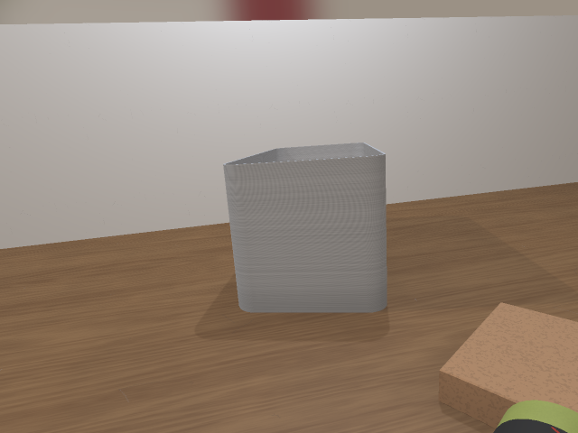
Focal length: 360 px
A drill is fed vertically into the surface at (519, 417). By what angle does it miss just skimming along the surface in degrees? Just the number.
55

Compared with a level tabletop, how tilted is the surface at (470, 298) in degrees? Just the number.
0

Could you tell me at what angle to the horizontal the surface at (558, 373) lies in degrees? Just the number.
0

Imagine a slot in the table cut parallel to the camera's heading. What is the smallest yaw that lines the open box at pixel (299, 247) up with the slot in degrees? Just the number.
9

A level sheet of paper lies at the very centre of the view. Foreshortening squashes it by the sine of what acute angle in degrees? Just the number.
13

